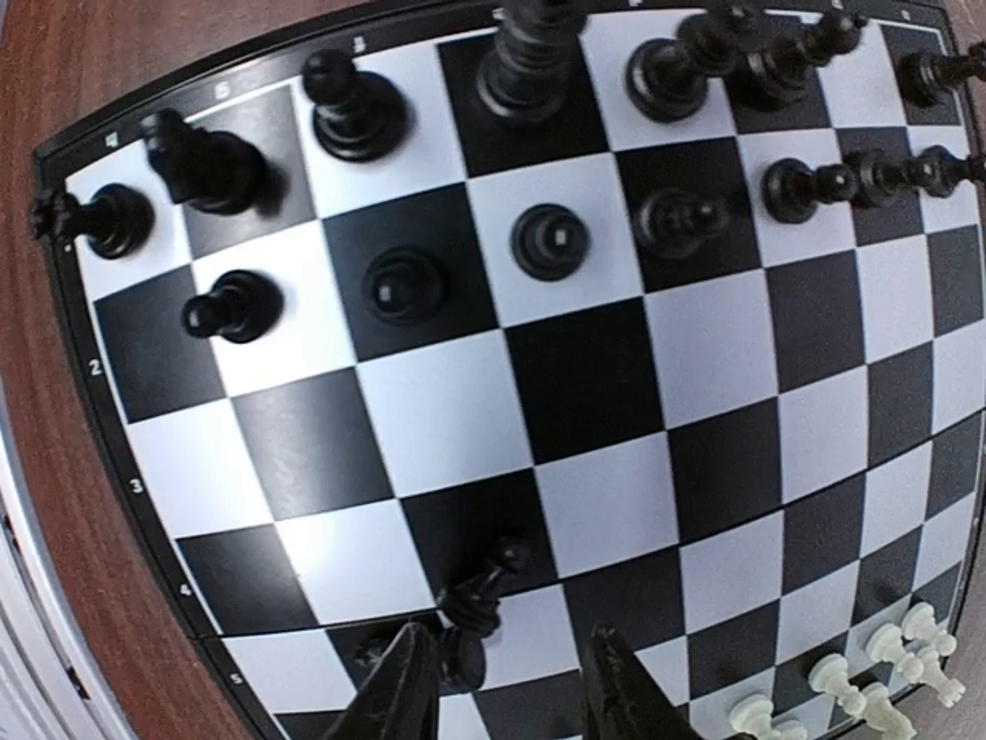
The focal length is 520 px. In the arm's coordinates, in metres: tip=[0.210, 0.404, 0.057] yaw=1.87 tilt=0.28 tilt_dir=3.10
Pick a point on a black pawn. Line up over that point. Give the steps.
Black pawn: pixel (361, 111)
Going straight down, the gripper lands at: (502, 601)
Offset right in the picture ≈ -0.024 m
Offset up in the picture ≈ 0.099 m
Picture right, in the arm's axes = (cos(yaw), sin(yaw)) = (cos(1.87), sin(1.87)) = (-0.295, 0.956)
Picture up, in the arm's axes = (-sin(yaw), cos(yaw)) = (-0.956, -0.295)
Move = offset right × picture right + offset up × picture up = -0.024 × (-0.295, 0.956) + 0.099 × (-0.956, -0.295) = (-0.088, -0.052) m
Goal = tip + move = (0.210, 0.404) + (-0.088, -0.052) = (0.122, 0.352) m
Length of the move = √((-0.088)² + (-0.052)²) = 0.102 m
Lined up already (within 0.02 m)? 0.102 ≥ 0.02, so no
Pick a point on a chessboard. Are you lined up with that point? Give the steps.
Chessboard: pixel (727, 438)
Going straight down, the gripper lands at: (502, 601)
Offset right in the picture ≈ 0.056 m
Offset up in the picture ≈ 0.031 m
Picture right, in the arm's axes = (cos(yaw), sin(yaw)) = (cos(1.87), sin(1.87)) = (-0.295, 0.956)
Picture up, in the arm's axes = (-sin(yaw), cos(yaw)) = (-0.956, -0.295)
Move = offset right × picture right + offset up × picture up = 0.056 × (-0.295, 0.956) + 0.031 × (-0.956, -0.295) = (-0.046, 0.044) m
Goal = tip + move = (0.210, 0.404) + (-0.046, 0.044) = (0.164, 0.448) m
Length of the move = √((-0.046)² + 0.044²) = 0.064 m
Lined up (within 0.02 m)? 0.064 ≥ 0.02, so no
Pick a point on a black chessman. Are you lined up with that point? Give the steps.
Black chessman: pixel (213, 170)
Going straight down, the gripper lands at: (502, 601)
Offset right in the picture ≈ -0.053 m
Offset up in the picture ≈ 0.093 m
Picture right, in the arm's axes = (cos(yaw), sin(yaw)) = (cos(1.87), sin(1.87)) = (-0.295, 0.956)
Picture up, in the arm's axes = (-sin(yaw), cos(yaw)) = (-0.956, -0.295)
Move = offset right × picture right + offset up × picture up = -0.053 × (-0.295, 0.956) + 0.093 × (-0.956, -0.295) = (-0.073, -0.078) m
Goal = tip + move = (0.210, 0.404) + (-0.073, -0.078) = (0.137, 0.326) m
Length of the move = √((-0.073)² + (-0.078)²) = 0.107 m
Lined up (within 0.02 m)? 0.107 ≥ 0.02, so no
